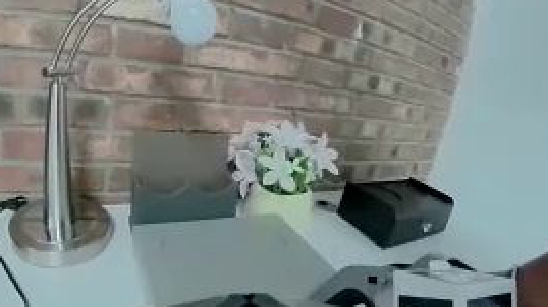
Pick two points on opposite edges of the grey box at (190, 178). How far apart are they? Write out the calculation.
Real size ≈ 15.9 cm
Edge pixels: (133, 178), (231, 178)
Apparent size = 231 - 133 = 98 px
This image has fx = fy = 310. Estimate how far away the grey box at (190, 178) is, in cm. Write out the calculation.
Distance = focal length * real size / apparent size = 310 * 15.9 / 98 = 50.3 cm
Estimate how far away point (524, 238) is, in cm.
71.3
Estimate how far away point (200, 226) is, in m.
0.44
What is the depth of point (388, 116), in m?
0.79
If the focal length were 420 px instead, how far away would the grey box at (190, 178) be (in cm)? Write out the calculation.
Distance = focal length * real size / apparent size = 420 * 15.9 / 98 = 68.1 cm
